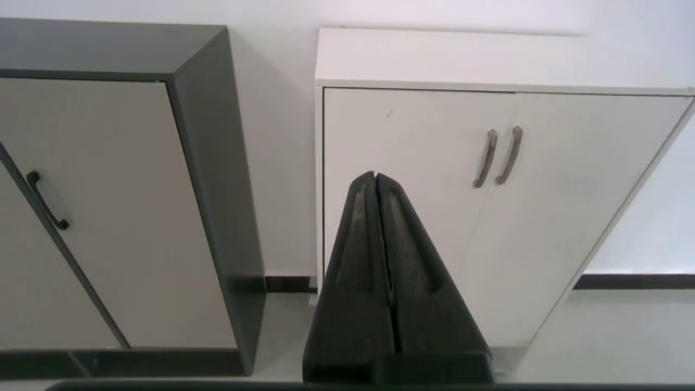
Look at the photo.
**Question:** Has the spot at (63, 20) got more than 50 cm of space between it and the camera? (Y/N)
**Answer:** Y

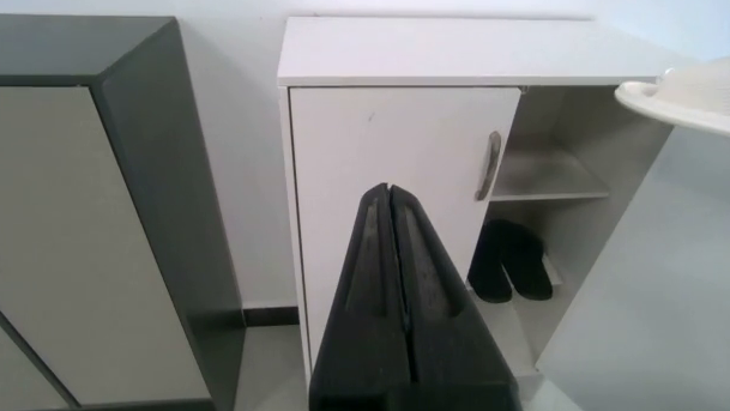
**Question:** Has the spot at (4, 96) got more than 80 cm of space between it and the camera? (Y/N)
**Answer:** N

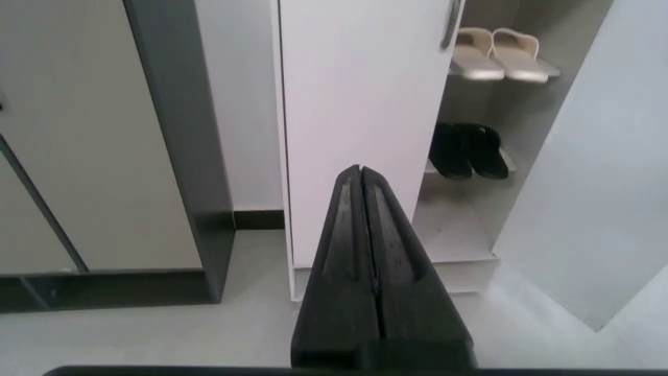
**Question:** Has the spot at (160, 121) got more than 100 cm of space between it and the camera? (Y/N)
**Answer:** N

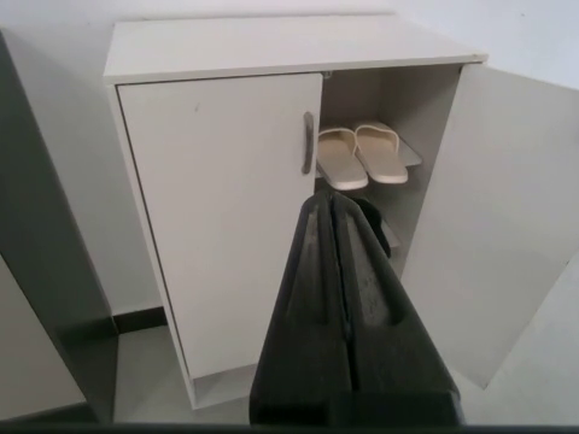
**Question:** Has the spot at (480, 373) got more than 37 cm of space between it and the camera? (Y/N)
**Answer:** Y

